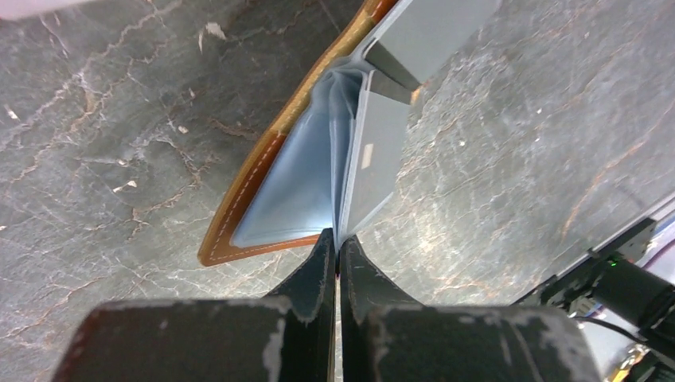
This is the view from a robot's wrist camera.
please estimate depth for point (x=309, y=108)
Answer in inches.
4.1 inches
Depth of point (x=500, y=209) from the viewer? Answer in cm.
27.8 centimeters
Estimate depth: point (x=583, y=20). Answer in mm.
227 millimeters
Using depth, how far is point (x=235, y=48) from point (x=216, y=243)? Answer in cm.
8.0 centimeters
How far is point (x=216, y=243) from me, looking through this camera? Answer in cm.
11.9 centimeters
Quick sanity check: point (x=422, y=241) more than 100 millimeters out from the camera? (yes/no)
yes
